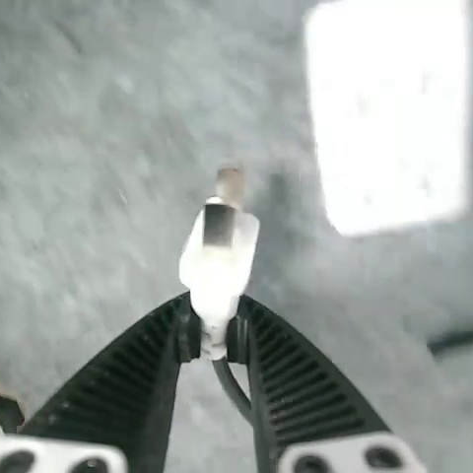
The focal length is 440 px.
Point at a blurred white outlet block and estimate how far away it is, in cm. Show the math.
Position in the image: (388, 114)
Opposite edges: (311, 118), (470, 118)
Size in the image = 470 - 311 = 159 px
Real size ~ 3.9 cm
Depth = focal length * real size / size in the image = 440 * 3.9 / 159 = 10.8 cm
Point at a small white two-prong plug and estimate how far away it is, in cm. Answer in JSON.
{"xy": [218, 252], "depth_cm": 10.8}
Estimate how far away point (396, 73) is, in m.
0.104
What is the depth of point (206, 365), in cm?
15.4
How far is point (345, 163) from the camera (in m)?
0.116
